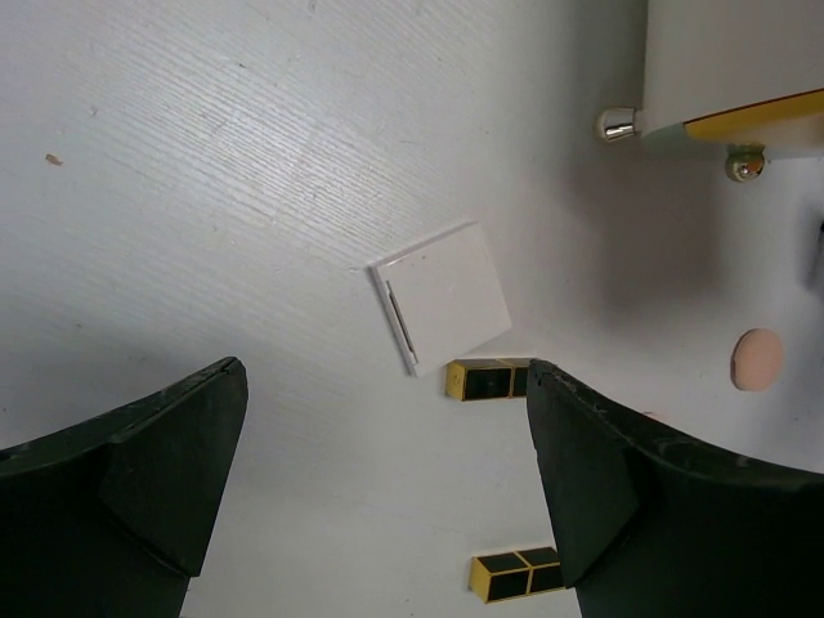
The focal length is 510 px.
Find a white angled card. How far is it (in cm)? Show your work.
Location: (439, 289)
Edge pixels: (423, 243), (465, 353)
Size in pixels = √((465 - 423)² + (353 - 243)²) = 118 px
Physical size ≈ 7.6 cm
Distance = focal length × physical size / size in pixels = 510 × 7.6 / 118 = 32.8 cm
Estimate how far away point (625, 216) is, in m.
0.38
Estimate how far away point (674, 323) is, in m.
0.42
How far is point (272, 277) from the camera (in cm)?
28.3
